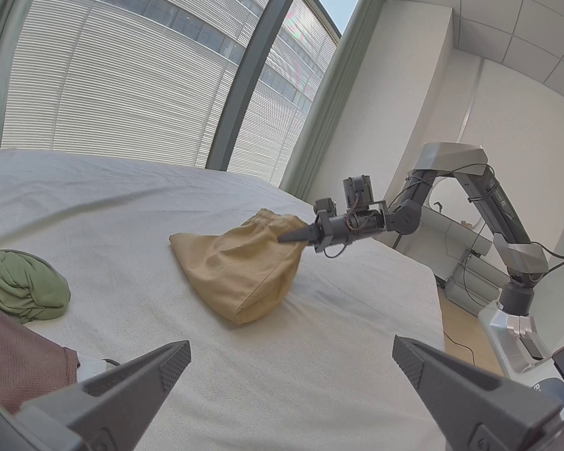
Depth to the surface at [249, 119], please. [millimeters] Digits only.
1544
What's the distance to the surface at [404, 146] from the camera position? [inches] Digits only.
72.5
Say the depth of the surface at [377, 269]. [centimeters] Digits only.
72.6
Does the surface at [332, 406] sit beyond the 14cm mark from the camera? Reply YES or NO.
YES
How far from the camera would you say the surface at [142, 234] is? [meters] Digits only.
0.409
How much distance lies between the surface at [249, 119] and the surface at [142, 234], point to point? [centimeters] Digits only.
140.2
